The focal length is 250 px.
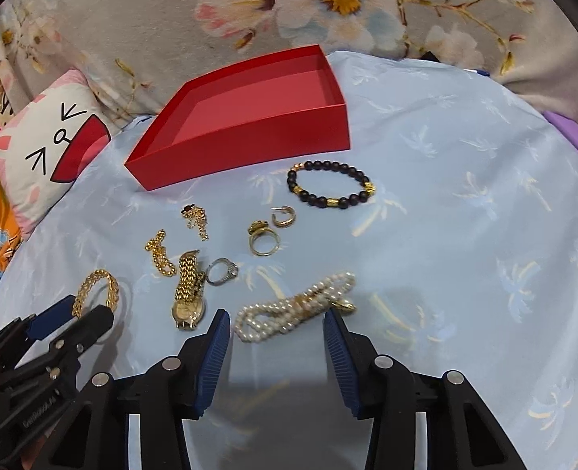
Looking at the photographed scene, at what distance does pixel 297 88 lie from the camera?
327 mm

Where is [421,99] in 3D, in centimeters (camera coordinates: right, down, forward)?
(17.1, -17.8, 25.5)

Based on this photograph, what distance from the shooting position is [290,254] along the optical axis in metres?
0.161

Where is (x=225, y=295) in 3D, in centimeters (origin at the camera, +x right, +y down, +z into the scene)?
(-4.0, 3.8, 15.0)

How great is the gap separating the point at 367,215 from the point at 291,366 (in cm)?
11.1

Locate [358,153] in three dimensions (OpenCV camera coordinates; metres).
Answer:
(0.065, -0.077, 0.218)

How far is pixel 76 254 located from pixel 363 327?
1.057 ft

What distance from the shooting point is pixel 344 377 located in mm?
79

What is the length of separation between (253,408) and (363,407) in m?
0.069

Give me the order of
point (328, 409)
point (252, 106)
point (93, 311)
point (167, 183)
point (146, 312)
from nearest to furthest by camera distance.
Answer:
point (328, 409)
point (93, 311)
point (146, 312)
point (167, 183)
point (252, 106)

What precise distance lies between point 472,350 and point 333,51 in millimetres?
496

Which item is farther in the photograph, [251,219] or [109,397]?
[251,219]

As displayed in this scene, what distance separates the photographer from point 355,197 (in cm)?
17.5

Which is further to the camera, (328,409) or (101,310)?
(101,310)

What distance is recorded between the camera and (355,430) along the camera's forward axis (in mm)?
85

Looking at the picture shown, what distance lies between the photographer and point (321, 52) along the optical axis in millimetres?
301

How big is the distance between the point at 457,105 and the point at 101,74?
74.6 centimetres

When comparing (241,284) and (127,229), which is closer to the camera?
(241,284)

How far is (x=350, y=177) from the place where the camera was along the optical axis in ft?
0.656

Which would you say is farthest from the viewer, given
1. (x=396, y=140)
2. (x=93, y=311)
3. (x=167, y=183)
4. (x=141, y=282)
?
(x=167, y=183)

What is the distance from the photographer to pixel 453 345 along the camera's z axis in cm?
10.0

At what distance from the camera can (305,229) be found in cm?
17.2

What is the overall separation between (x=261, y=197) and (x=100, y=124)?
21.60 inches
